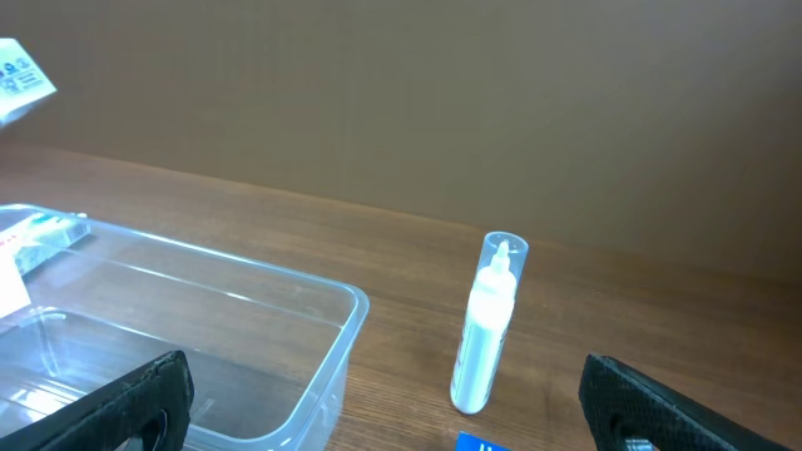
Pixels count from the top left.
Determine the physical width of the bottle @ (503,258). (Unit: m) 0.03
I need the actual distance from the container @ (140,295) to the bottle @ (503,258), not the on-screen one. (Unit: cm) 34
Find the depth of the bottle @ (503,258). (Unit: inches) 11
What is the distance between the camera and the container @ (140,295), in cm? 39
